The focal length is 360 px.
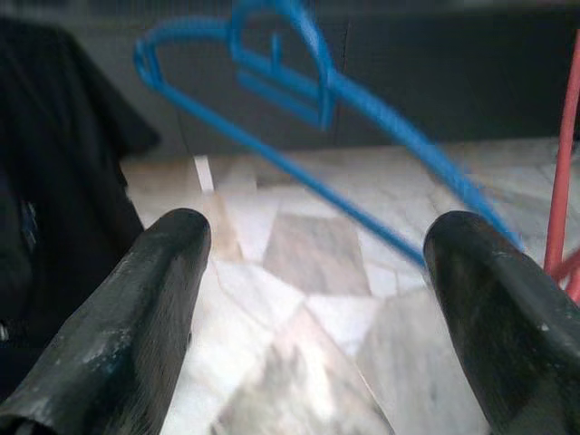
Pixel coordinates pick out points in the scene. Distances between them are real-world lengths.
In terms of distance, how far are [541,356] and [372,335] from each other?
0.806 metres

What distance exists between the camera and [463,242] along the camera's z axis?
0.084 metres

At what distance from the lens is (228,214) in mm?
1036

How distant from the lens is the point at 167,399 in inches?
3.01

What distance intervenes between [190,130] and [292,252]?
390mm

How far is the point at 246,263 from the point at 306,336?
24.3 centimetres

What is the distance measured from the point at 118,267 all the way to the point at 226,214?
98.0 centimetres

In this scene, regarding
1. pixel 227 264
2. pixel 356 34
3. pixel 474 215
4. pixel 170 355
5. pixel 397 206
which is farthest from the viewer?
pixel 397 206

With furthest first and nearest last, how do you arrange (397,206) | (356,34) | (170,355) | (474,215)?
1. (397,206)
2. (356,34)
3. (474,215)
4. (170,355)

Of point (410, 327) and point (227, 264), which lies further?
point (227, 264)

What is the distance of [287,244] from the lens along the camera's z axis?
0.971m

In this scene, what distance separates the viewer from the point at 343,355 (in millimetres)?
789

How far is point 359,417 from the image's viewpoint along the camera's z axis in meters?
0.713

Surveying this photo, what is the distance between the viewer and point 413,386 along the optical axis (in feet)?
2.462

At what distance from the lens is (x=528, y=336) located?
0.061m

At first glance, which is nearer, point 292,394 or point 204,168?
point 292,394

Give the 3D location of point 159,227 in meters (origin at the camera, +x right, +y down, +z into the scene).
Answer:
(-0.032, 0.001, 0.086)

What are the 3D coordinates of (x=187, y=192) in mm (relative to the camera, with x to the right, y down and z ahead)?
(-319, -89, 1092)

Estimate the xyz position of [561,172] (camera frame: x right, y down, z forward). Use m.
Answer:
(0.187, -0.035, 0.256)

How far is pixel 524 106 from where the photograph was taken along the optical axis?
0.850 m

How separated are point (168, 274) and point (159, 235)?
0.014m

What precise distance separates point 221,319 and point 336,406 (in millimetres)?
309

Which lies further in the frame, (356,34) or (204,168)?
(204,168)
